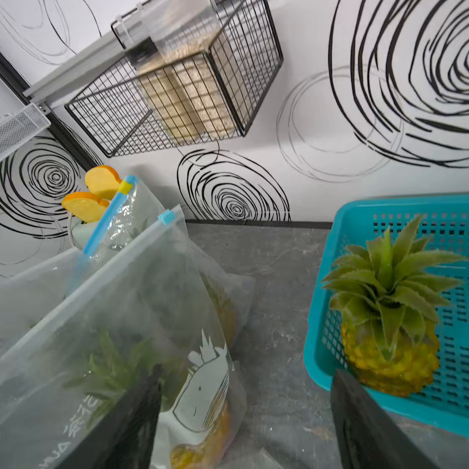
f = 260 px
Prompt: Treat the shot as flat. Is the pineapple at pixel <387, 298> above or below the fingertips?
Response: Above

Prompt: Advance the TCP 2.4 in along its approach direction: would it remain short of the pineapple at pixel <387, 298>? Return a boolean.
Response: True

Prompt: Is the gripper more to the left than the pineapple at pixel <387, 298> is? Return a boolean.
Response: True

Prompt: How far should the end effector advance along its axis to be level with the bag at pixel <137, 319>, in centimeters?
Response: 12.0

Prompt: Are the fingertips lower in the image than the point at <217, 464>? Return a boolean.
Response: False

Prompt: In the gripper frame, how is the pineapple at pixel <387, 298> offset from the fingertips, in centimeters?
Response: right 11.7, down 5.6, forward 11.2

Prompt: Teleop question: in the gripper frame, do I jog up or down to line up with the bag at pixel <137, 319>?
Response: down

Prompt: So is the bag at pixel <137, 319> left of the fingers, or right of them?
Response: left

